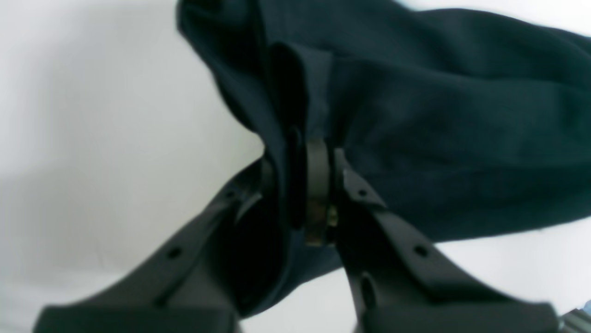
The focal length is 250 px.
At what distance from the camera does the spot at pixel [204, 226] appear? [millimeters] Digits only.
73
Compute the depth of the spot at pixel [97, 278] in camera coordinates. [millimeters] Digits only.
174
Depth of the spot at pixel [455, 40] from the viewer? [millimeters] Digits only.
156
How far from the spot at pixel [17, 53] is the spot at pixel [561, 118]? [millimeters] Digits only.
360
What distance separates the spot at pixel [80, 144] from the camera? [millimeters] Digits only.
163
